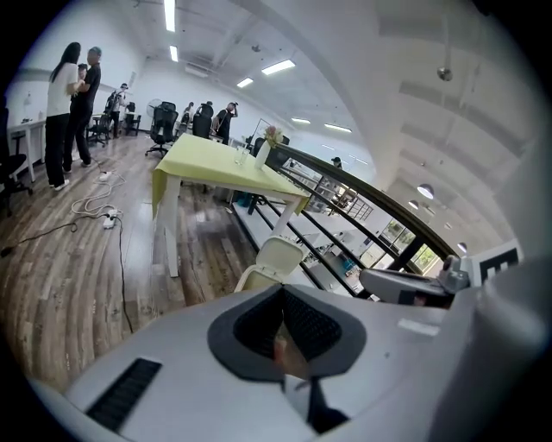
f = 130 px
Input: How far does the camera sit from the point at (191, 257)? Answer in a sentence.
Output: I'd estimate 95.6 centimeters.
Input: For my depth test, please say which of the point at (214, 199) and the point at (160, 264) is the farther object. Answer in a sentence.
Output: The point at (214, 199) lies farther out.
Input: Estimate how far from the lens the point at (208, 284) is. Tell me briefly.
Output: Approximately 85.5 centimeters.
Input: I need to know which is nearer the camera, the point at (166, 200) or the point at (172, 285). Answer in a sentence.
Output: I'd say the point at (166, 200).
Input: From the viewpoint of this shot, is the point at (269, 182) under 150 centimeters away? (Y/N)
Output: Y.
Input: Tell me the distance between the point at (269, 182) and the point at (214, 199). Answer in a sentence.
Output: They're about 142.9 centimeters apart.
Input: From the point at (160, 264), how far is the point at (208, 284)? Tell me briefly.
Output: Around 40.5 centimeters.
